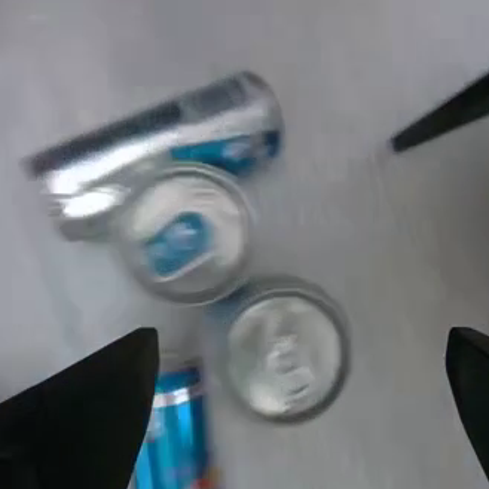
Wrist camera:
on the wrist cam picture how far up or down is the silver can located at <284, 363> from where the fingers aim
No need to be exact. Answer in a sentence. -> Jog 42 mm down.
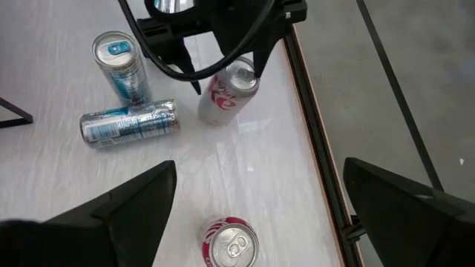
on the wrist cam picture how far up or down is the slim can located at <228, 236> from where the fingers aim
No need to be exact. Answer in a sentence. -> Jog 143 mm down.
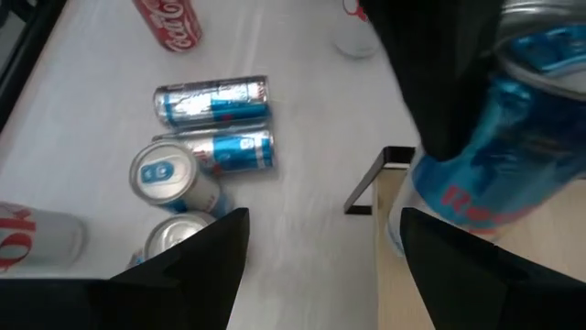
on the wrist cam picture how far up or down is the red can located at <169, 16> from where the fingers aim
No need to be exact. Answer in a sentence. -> Jog 107 mm up.
